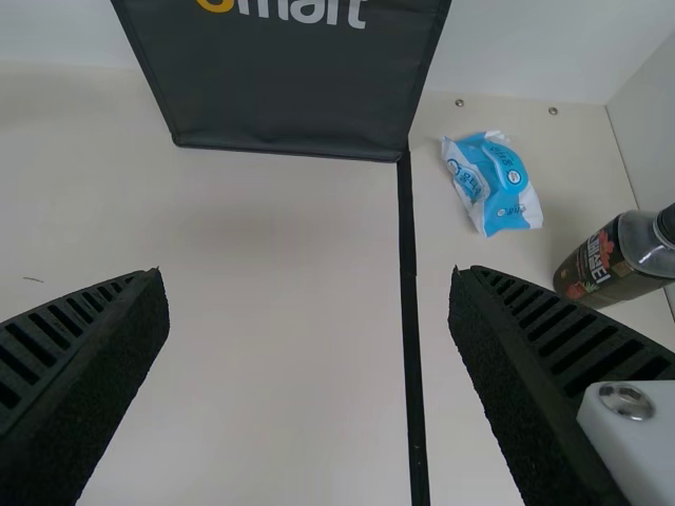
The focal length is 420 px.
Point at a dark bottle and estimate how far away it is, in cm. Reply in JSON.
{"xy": [624, 260], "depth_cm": 36.9}
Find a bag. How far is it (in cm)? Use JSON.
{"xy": [320, 78], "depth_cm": 42.8}
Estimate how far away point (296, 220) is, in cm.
49.1
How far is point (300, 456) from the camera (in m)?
0.386
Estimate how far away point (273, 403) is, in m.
0.404
